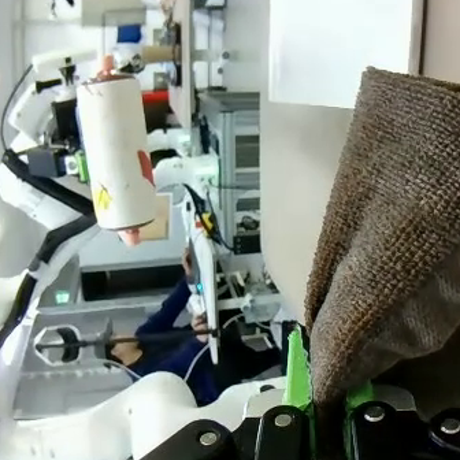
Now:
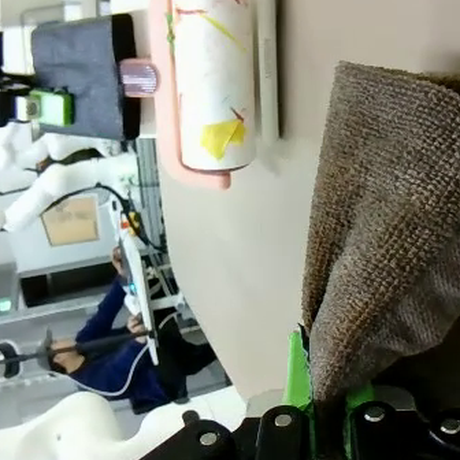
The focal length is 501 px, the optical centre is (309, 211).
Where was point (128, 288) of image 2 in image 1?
[194, 287]
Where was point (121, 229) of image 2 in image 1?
[194, 229]
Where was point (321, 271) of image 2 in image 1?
on the gripper
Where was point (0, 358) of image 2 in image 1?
[59, 342]
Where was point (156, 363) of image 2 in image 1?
[216, 362]
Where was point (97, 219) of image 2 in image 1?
[170, 219]
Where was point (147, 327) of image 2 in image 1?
[210, 326]
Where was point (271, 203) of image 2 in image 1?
hidden
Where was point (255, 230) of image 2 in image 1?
hidden
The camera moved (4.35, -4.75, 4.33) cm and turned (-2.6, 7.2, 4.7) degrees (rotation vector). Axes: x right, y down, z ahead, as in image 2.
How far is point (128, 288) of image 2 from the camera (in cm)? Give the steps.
Match in image 1: (194, 287)
Lens distortion: too large to triangulate
Depth ≈ 249.7 cm
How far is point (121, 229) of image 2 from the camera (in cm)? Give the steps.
Match in image 1: (194, 229)
Lens distortion: too large to triangulate
Depth ≈ 244.0 cm
